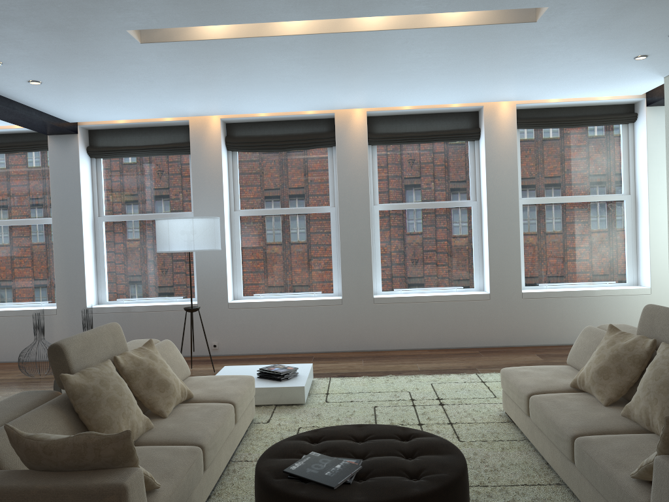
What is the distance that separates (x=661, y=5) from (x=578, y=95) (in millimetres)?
2725

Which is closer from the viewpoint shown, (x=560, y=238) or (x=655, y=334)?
(x=655, y=334)

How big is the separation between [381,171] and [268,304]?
226 centimetres

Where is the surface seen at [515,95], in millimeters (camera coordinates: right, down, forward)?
(2080, -1786, 6670)

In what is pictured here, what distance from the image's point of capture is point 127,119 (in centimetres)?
734

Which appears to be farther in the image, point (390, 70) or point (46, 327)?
point (46, 327)

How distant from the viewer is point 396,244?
7577mm

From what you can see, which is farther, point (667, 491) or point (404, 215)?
point (404, 215)

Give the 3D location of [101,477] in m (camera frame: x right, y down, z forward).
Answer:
(-0.87, 0.85, 2.17)

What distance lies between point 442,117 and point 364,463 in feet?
18.2

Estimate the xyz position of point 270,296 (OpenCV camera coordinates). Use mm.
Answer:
(-842, 600, 7658)

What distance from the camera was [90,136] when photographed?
25.1ft

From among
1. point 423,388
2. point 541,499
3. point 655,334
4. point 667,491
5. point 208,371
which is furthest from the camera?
point 208,371

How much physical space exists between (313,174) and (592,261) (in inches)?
149

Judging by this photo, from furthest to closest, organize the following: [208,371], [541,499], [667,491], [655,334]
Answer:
[208,371]
[655,334]
[541,499]
[667,491]

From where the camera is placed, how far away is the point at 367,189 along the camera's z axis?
7.24 m

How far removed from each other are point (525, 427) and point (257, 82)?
3910 mm

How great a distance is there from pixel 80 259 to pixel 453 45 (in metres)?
5.30

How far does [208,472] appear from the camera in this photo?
3188 mm

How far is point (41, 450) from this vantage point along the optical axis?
2.19 m

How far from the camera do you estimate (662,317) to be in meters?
3.48

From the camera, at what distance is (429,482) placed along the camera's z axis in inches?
101

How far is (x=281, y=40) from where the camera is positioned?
4499 mm
